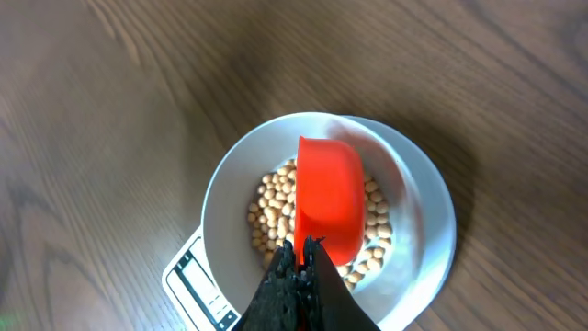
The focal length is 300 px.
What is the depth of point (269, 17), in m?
0.288
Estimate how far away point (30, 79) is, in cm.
38.7
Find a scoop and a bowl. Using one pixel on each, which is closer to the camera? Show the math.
Scoop: pixel (329, 169), depth ≈ 12.6 cm
Bowl: pixel (266, 147), depth ≈ 18.8 cm
Comparison: 12.6 < 18.8
Closer: scoop
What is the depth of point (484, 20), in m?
0.226
